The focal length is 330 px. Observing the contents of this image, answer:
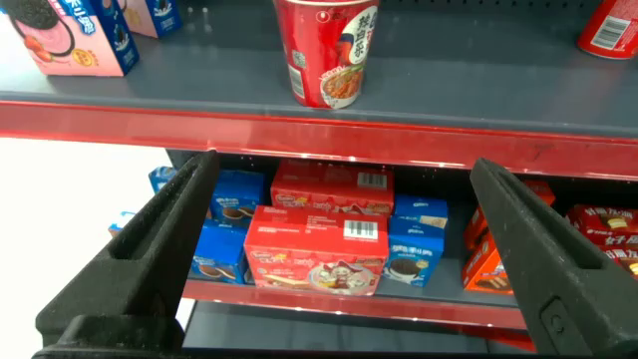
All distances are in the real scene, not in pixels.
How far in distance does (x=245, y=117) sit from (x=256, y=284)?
0.40 meters

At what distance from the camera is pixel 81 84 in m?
0.37

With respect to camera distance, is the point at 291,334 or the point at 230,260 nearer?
the point at 230,260

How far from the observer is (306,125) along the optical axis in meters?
0.33

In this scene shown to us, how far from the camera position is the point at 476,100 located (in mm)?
349

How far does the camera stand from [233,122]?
33.6 centimetres

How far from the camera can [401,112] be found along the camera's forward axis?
0.33 metres

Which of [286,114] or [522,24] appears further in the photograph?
[522,24]

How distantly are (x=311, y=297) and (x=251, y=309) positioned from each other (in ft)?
1.40

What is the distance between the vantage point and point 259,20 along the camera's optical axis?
1.612 ft

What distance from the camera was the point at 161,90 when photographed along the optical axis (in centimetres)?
36.1

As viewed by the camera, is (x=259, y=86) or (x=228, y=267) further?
(x=228, y=267)

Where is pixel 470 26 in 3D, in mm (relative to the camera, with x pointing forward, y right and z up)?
(479, 222, 227)

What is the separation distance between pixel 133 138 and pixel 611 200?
2.983 ft

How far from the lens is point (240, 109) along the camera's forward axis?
13.30 inches

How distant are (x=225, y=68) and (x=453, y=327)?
0.92 m

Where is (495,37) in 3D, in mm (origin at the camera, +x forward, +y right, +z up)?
(456, 248, 202)
